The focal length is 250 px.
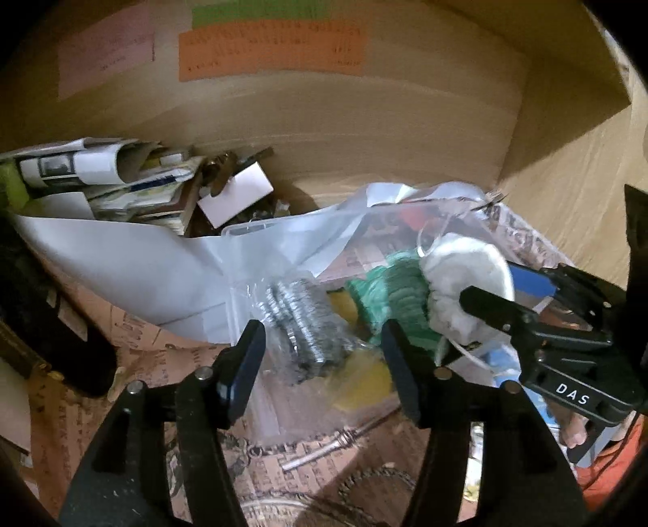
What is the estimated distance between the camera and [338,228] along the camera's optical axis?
285 millimetres

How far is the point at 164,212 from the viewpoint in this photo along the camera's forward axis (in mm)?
169

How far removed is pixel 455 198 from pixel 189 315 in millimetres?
442

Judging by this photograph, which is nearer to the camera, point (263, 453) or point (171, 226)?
point (263, 453)

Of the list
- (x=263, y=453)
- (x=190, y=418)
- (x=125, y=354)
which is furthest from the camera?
(x=125, y=354)

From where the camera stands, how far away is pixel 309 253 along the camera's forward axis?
0.868 feet

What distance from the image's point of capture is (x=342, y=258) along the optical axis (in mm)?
276

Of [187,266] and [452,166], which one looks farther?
[452,166]

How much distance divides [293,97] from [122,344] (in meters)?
0.307

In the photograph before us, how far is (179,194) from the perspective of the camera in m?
0.179

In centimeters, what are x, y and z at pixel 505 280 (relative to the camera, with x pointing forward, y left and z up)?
(13.8, -12.6, -1.3)

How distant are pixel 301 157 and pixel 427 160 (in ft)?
0.630

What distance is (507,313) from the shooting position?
10.9cm

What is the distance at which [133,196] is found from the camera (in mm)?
146

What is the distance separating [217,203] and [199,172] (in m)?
0.041

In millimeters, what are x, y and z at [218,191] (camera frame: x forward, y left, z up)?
(198, 91, 61)

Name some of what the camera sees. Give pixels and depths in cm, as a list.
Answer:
- green cloth (395, 292): 18.3 cm
- grey patterned roll (302, 320): 14.7 cm

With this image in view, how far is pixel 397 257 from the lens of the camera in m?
0.217
